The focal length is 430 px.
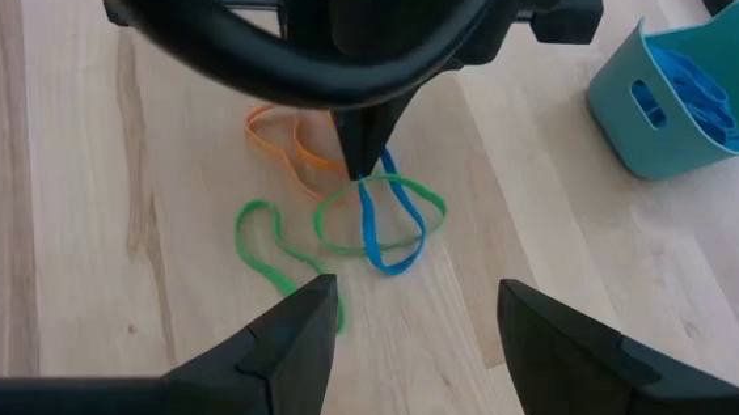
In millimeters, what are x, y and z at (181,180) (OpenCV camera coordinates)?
(-90, -13, 207)

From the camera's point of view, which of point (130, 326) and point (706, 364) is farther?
point (706, 364)

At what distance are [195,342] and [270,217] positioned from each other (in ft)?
0.215

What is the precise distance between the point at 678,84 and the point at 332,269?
0.296 meters

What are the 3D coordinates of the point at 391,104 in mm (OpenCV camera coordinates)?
(10, -45, 186)

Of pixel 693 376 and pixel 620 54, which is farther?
pixel 620 54

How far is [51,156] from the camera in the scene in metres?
0.196

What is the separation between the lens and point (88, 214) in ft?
0.625

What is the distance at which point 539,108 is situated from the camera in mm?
289

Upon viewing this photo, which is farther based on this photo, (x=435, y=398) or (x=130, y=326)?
(x=435, y=398)

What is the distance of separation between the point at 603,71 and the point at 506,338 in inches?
10.17

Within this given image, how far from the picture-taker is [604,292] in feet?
0.809

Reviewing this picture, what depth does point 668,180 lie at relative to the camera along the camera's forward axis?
29.7 centimetres

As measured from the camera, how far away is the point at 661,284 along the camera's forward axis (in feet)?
0.853

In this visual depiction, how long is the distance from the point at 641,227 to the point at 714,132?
0.267ft

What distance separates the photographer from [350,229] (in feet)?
0.721

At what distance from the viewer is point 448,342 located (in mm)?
211

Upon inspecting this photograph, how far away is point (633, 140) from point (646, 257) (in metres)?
0.076

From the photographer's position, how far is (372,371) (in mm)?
196

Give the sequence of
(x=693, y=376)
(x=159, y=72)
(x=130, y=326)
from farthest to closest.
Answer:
(x=159, y=72)
(x=130, y=326)
(x=693, y=376)

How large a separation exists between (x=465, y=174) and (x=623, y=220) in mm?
114

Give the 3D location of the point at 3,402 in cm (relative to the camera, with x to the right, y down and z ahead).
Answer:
(-3.0, 1.6, 3.5)

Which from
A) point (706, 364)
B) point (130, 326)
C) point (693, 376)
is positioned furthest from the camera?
point (706, 364)
